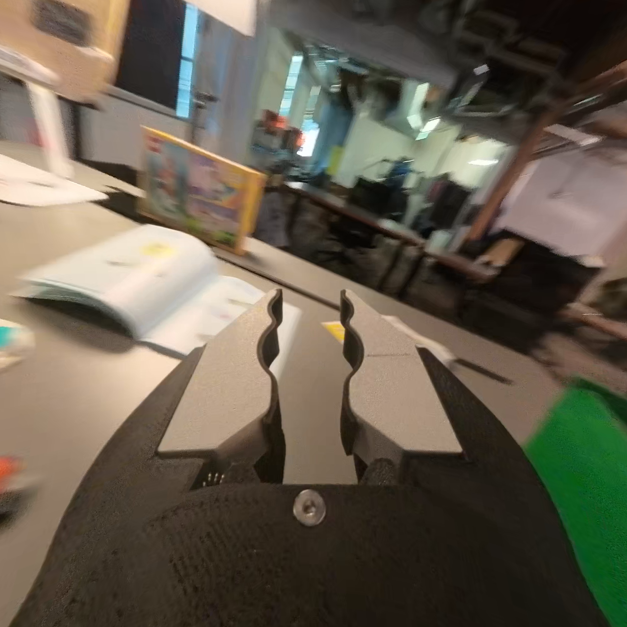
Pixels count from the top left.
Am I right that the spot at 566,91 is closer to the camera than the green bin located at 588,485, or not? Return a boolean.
False

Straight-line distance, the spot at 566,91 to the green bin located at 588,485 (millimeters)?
Roughly 5430 mm.

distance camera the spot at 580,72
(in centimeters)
Roughly 330.6 cm.

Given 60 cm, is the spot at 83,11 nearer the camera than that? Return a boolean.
True

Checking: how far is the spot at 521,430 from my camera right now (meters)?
Roughly 0.348 m.

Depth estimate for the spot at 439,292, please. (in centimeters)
Roughly 394.0 cm.

